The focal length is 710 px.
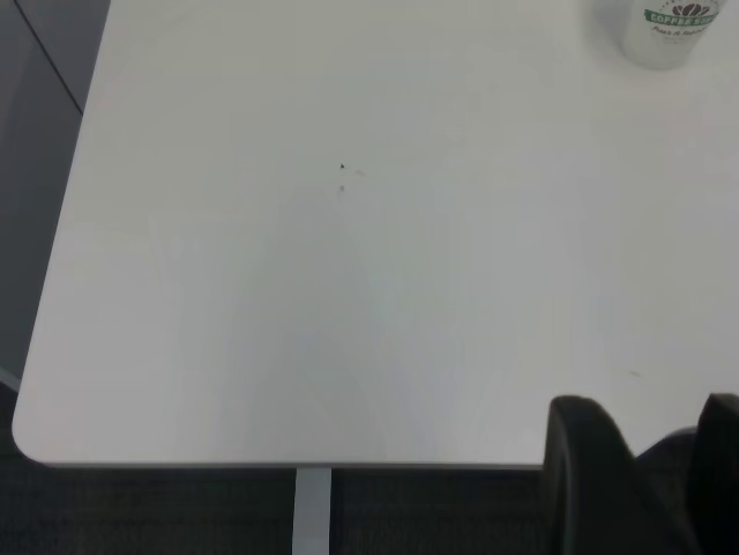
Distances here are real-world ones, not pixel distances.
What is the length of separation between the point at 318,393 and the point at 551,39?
36.7 centimetres

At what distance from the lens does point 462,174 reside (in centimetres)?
55.6

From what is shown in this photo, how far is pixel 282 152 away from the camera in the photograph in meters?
0.569

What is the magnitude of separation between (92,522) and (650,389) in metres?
1.105

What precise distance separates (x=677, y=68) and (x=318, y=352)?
384mm

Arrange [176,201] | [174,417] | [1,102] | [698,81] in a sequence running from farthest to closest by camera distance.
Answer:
[1,102] > [698,81] > [176,201] > [174,417]

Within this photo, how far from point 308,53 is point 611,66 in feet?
0.841

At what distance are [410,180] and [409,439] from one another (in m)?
0.204

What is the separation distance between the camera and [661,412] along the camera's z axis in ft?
1.545

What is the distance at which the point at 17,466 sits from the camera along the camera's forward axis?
1.317 metres

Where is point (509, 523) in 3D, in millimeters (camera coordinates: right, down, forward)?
(232, 416, 1249)

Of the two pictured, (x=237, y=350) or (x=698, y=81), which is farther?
(x=698, y=81)

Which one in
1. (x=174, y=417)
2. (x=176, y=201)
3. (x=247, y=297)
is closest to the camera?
(x=174, y=417)

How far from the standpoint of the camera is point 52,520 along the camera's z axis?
4.173 ft

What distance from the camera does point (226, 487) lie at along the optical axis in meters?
1.287

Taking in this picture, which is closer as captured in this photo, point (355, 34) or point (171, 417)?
point (171, 417)

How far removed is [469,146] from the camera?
56.7cm

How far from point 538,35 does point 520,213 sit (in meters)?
0.181

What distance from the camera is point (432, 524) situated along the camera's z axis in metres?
1.250

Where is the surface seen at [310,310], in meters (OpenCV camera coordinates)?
(-0.048, 0.018, 0.508)

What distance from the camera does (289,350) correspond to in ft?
1.625

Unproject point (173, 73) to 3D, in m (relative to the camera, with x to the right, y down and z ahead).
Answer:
(-0.173, -0.181, 0.607)

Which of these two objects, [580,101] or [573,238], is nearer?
[573,238]
